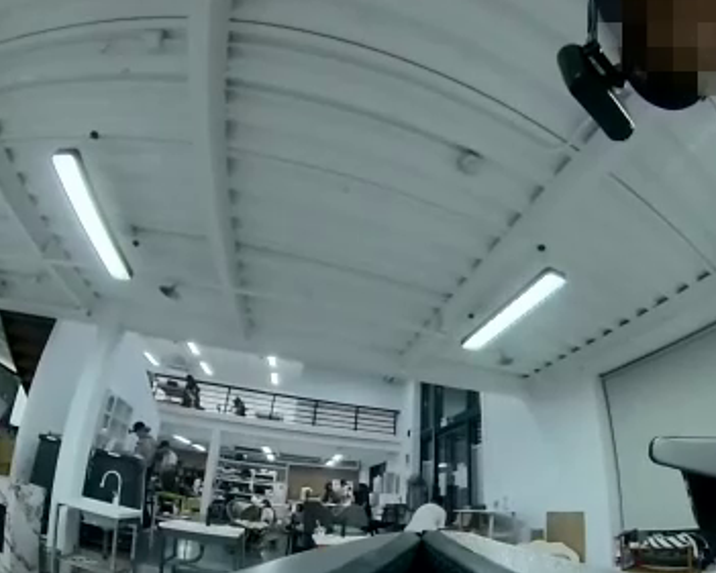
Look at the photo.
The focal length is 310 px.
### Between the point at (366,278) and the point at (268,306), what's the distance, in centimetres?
My estimate is 119.0 cm.

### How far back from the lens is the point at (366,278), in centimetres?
Somewhere near 280.6 cm.

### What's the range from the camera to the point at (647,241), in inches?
I'd estimate 72.3 in.

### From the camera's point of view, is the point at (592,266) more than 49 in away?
Yep.

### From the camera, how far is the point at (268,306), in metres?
Around 3.349 m.

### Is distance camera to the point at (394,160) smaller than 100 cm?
Nope.

